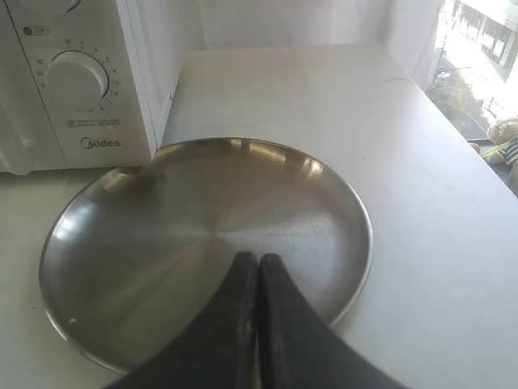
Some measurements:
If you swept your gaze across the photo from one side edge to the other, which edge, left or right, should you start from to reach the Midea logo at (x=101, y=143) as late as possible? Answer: Right.
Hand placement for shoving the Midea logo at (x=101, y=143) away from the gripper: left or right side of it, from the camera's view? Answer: Right.
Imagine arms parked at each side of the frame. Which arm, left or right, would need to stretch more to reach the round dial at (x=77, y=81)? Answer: Right.
